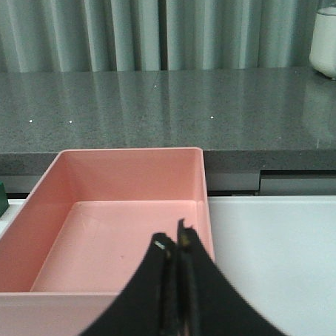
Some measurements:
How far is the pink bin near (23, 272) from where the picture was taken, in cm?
About 45.9cm
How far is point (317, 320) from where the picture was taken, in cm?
About 42.1cm
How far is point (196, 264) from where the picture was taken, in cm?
About 9.1cm
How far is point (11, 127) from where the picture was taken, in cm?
About 75.5cm
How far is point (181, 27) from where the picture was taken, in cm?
About 114.8cm
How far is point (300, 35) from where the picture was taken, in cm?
About 115.2cm
